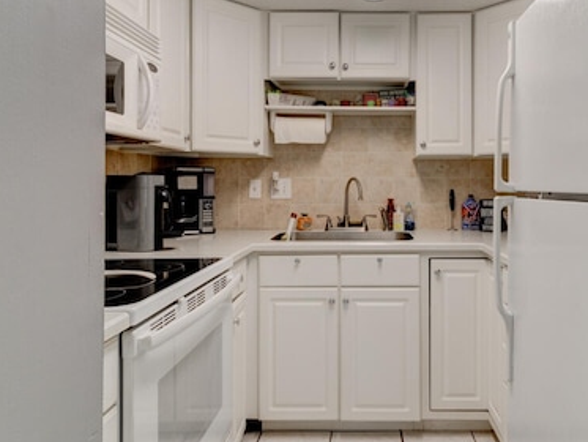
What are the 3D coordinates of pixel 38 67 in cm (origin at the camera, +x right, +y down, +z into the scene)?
(-26, -16, 53)

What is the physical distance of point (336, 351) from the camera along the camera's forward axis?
2.35 metres

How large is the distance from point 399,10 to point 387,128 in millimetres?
707

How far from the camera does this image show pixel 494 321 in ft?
6.99

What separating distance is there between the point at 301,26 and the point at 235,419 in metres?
1.99

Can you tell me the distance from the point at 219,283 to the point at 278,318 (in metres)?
0.67

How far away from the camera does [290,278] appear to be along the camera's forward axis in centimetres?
237

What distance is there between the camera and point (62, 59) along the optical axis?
571 millimetres

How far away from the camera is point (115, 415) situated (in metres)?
1.14

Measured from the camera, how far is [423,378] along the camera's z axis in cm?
231

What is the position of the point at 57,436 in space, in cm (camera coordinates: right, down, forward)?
(-25, 23, 58)

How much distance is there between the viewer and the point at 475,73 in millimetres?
2432

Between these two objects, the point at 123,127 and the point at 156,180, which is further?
the point at 156,180

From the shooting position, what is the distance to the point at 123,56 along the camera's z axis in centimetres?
162

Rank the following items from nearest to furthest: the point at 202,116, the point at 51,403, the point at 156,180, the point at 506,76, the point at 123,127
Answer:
the point at 51,403 < the point at 506,76 < the point at 123,127 < the point at 156,180 < the point at 202,116

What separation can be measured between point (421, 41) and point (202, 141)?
130 centimetres

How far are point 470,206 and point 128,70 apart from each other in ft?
6.60

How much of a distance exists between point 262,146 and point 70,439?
2.18 m

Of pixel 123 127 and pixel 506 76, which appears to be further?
pixel 123 127

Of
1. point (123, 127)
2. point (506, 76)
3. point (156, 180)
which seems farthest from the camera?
point (156, 180)

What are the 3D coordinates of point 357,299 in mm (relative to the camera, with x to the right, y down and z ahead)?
(319, 377, 2326)

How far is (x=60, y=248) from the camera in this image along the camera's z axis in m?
0.58
